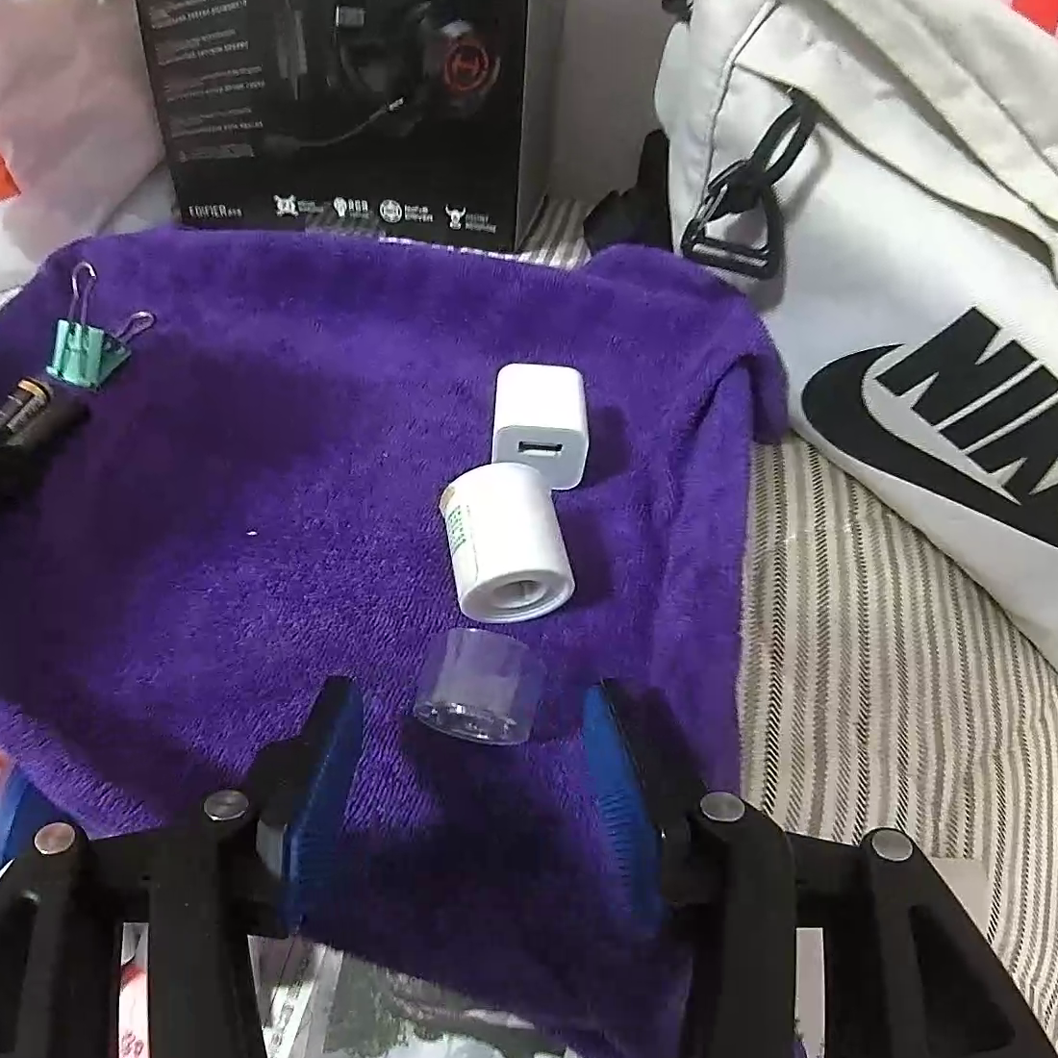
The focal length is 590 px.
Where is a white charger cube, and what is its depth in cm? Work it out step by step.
Location: (540, 425)
Endpoints: (493, 423), (587, 431)
Span in the image = sqrt((587 - 493)**2 + (431 - 423)**2) = 94 px
True span ~ 2.6 cm
Depth = focal length * true span / span in the image = 590 * 2.6 / 94 = 16.3 cm
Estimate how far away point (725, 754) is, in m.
0.105
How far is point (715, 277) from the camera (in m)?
0.177
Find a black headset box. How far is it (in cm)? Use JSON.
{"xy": [337, 61], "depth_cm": 20.1}
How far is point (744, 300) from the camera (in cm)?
17.0
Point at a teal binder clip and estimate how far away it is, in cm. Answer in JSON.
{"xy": [84, 355], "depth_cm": 20.9}
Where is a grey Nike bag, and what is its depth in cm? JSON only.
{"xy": [943, 320], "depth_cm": 12.0}
